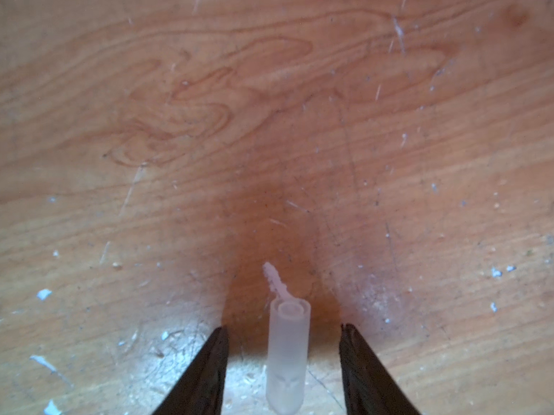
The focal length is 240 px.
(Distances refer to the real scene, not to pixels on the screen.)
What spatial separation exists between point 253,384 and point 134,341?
0.167 ft

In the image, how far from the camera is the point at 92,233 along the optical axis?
94mm

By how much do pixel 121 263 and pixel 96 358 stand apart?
0.04 metres

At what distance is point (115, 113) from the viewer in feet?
0.29

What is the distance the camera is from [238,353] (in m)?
0.10

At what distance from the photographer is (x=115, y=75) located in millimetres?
87

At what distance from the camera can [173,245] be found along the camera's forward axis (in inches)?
3.74

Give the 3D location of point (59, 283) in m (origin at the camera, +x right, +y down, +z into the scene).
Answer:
(-0.083, 0.027, 0.096)

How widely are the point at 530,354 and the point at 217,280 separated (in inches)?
5.59

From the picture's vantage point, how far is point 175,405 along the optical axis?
0.206 feet

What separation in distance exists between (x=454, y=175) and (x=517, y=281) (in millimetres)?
53

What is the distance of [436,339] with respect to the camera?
103 millimetres

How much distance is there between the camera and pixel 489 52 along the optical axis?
0.09 m

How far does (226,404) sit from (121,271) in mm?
67

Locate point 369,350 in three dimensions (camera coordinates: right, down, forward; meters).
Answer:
(0.031, 0.044, 0.079)

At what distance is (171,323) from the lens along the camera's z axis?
0.10 metres

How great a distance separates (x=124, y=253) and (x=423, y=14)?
141mm

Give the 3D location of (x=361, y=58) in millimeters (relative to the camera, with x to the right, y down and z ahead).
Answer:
(32, -52, 88)
